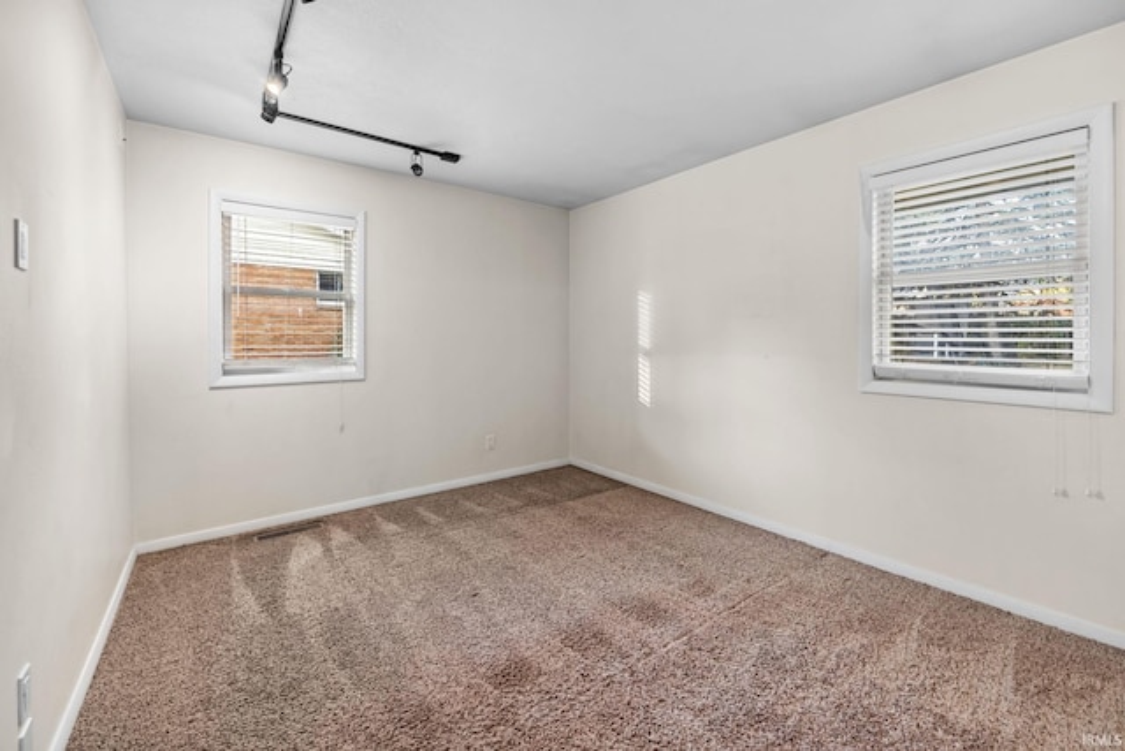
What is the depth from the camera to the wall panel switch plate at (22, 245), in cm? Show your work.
Edge pixels: (21, 219), (22, 271)
Physical span across the line of sight: about 13.7 cm
Span in pixels = sqrt((22 - 21)^2 + (271 - 219)^2) = 52 px
Focal length: about 510 px
Distance = focal length * physical span / span in pixels = 510 * 13.7 / 52 = 134.4 cm
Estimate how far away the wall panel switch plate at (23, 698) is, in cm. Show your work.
Edge pixels: (23, 665), (23, 724)
Physical span across the line of sight: about 15.1 cm
Span in pixels = 724 - 665 = 59 px
Distance = focal length * physical span / span in pixels = 510 * 15.1 / 59 = 130.5 cm
